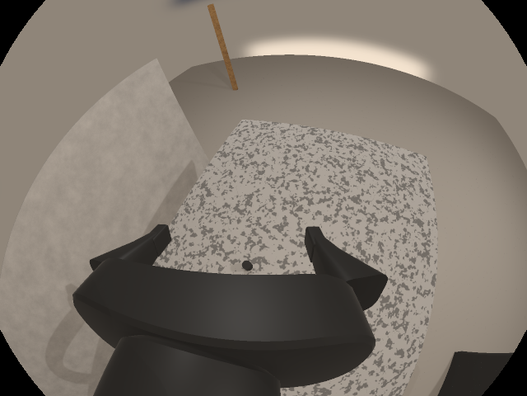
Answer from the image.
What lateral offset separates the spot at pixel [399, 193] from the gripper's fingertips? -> Right: 32.9 cm.
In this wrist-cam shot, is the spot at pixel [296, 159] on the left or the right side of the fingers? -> Right.
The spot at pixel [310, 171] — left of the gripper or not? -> No.
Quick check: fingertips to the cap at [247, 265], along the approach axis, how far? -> 13.8 cm.
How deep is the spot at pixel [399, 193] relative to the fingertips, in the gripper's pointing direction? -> 21.6 cm.
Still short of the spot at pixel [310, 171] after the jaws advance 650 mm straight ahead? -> No.
